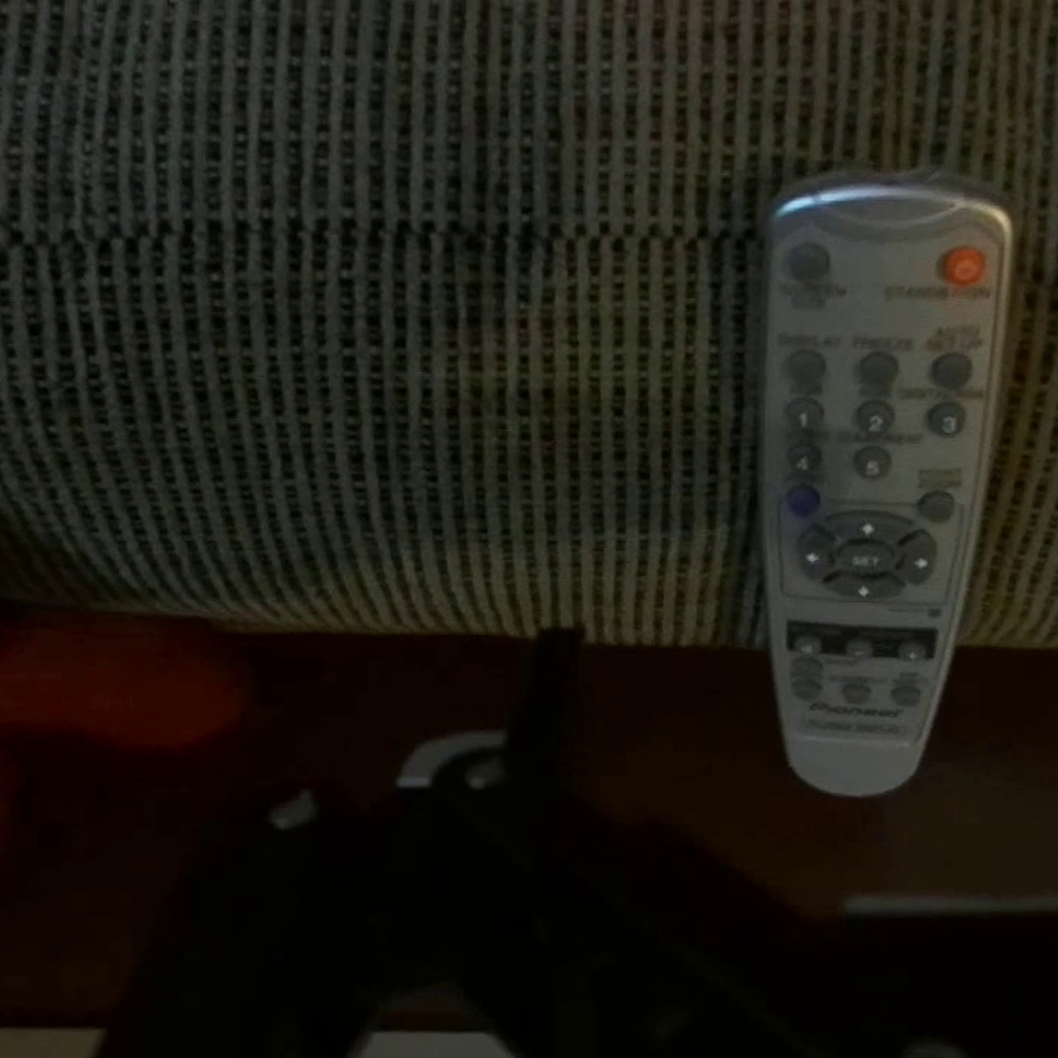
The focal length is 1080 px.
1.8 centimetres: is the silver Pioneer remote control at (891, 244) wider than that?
yes
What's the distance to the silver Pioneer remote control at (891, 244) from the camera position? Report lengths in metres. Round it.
0.19
